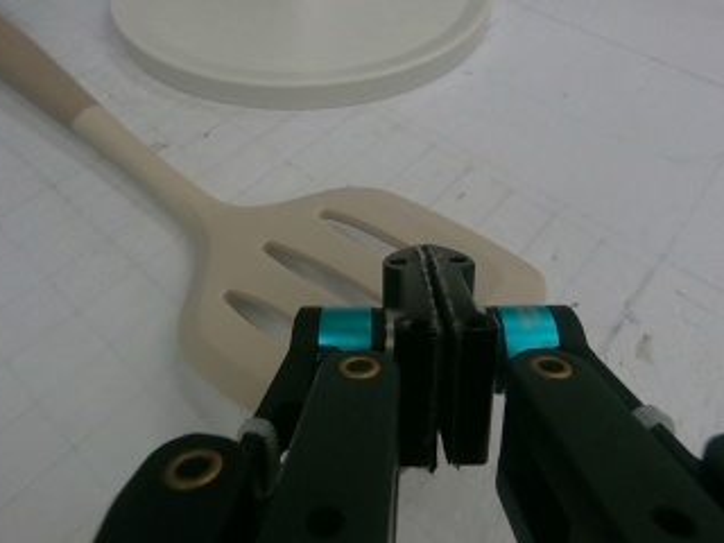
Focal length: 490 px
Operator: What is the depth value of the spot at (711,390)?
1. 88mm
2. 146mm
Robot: 2. 146mm
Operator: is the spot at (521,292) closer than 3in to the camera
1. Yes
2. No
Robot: 2. No
